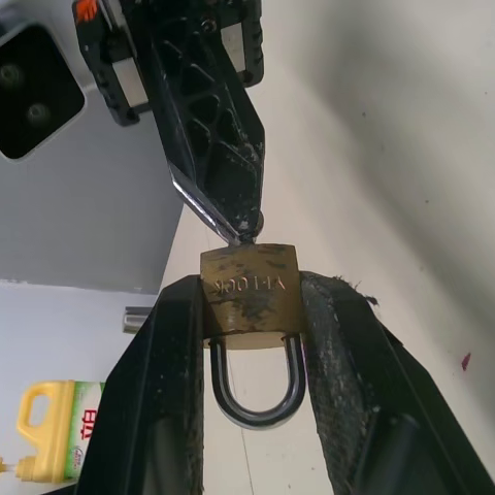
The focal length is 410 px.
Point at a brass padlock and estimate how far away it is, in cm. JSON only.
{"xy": [252, 283], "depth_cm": 9.4}
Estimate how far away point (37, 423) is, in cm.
52.3
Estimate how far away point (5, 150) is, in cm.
14.4
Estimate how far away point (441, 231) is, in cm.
15.6
